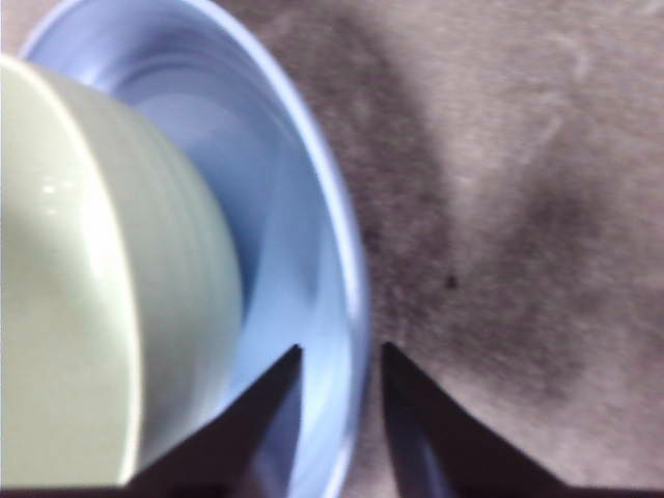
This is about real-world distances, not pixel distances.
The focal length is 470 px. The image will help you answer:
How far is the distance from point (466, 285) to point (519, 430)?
0.126ft

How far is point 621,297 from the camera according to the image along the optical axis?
0.103m

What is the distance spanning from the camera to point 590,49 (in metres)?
0.100

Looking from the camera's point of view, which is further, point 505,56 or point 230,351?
point 230,351

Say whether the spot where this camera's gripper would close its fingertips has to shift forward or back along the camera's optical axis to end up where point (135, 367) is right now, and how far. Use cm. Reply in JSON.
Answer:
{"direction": "back", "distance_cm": 2.2}

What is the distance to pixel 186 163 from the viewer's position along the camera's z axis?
141 mm

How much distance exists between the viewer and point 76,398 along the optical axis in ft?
0.540

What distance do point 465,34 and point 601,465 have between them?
10.7cm

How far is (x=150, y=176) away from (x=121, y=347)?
8.9 cm

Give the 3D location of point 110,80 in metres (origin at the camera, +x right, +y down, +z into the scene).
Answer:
(-0.086, -0.062, 0.176)

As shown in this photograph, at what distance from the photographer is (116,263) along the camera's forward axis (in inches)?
7.18

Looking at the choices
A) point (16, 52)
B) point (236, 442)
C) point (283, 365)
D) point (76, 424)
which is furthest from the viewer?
point (16, 52)

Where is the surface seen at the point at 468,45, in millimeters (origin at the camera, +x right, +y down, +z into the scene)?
(31, -49, 114)

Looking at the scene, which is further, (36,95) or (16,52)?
(16,52)

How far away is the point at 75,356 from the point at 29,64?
0.106 metres

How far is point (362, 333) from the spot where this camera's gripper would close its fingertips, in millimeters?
8

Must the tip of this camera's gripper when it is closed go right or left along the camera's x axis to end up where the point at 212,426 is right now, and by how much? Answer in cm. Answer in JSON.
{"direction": "left", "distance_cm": 2.3}

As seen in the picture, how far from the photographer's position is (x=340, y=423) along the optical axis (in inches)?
5.47

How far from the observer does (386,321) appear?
0.446ft

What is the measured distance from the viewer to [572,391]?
11.1cm

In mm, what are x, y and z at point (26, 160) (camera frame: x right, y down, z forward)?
(-110, -31, 165)

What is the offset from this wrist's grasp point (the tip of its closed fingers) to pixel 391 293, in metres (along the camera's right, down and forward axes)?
(0.014, -0.017, 0.011)

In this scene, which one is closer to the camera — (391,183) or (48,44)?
(391,183)

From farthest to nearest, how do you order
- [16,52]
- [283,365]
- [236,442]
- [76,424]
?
[16,52] > [76,424] > [283,365] > [236,442]

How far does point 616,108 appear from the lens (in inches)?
3.89

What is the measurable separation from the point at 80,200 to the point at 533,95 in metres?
0.162

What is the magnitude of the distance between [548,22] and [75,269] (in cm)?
17.9
